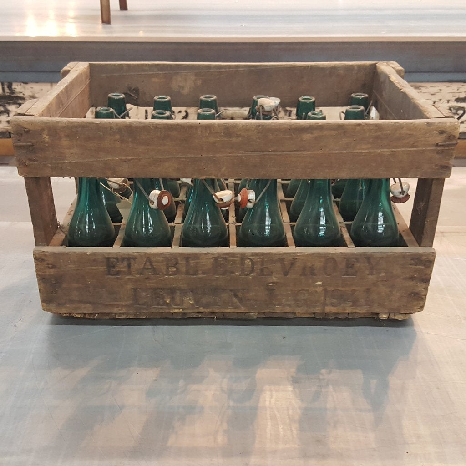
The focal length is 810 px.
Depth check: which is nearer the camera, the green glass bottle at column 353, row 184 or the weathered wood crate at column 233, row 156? weathered wood crate
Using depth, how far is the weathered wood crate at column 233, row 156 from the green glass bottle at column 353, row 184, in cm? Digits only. 23.9
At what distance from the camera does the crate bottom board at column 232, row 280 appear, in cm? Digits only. 96.5
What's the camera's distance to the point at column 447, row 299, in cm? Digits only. 105.5
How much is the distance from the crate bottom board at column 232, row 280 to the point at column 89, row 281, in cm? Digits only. 17.1
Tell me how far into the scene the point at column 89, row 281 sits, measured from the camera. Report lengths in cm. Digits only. 96.3
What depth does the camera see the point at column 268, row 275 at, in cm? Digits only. 96.4
